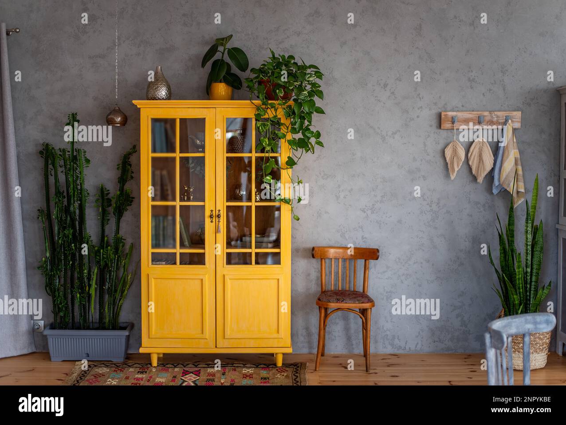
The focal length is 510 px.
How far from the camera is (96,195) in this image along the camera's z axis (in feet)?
12.6

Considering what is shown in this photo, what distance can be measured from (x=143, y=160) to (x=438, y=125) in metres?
2.18

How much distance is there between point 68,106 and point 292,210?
187 centimetres

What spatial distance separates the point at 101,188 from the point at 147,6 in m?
1.40

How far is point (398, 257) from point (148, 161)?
1.98 meters

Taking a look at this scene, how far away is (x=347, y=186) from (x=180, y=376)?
5.96 ft

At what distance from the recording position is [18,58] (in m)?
3.82

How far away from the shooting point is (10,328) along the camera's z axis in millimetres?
3765

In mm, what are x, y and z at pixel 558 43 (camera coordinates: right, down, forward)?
(2081, -1274, 3825)

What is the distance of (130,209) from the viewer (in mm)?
3877

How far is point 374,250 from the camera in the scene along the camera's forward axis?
12.2ft

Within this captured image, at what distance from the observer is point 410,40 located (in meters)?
3.79

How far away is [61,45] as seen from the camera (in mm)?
3809

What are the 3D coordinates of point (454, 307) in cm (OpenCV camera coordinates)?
(132, 74, 391)

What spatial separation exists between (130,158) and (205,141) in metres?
0.74

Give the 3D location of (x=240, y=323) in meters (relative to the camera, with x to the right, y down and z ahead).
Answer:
(-0.29, 0.77, 3.52)

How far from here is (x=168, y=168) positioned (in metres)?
3.49

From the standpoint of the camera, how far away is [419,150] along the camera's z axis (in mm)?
3850
